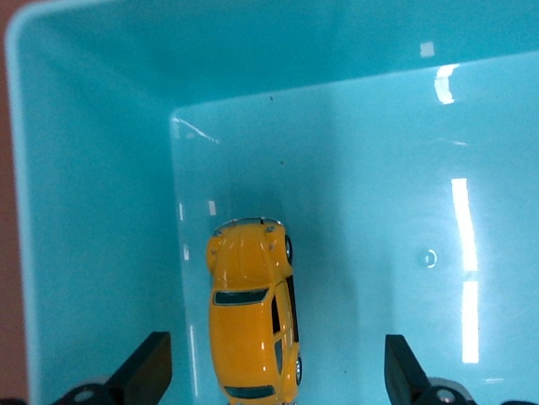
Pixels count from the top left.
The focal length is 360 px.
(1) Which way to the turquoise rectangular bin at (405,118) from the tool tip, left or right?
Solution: right
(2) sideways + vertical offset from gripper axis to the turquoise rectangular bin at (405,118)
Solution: right by 6.9 centimetres; up by 10.7 centimetres
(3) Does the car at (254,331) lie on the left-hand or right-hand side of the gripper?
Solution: left
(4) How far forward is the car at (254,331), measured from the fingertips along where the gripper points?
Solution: 0.6 centimetres
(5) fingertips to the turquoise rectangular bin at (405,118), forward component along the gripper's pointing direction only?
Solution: 4.9 centimetres
